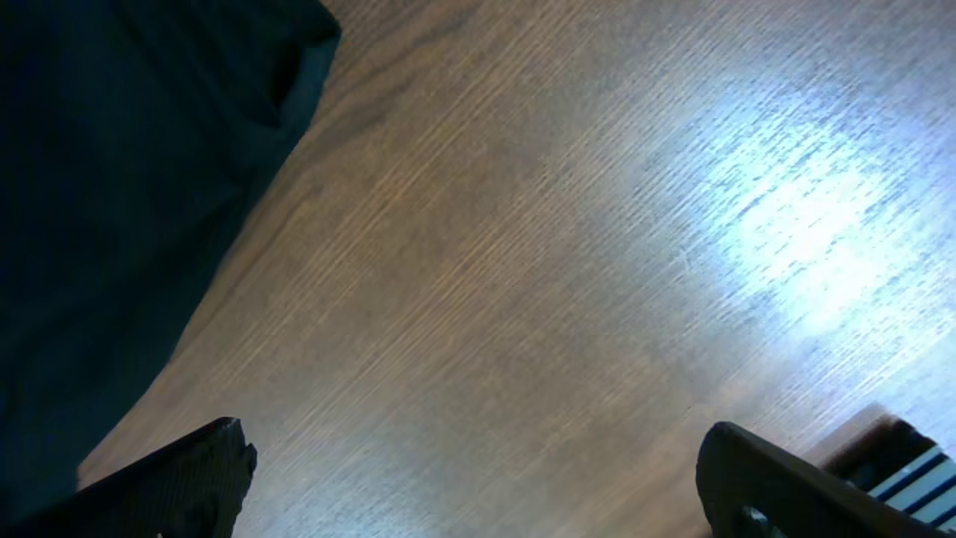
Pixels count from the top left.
- Figure out the distance from the fingertips to the black fabric at column 160, row 90. Answer in centimetres. Leave out the unit.
= 20
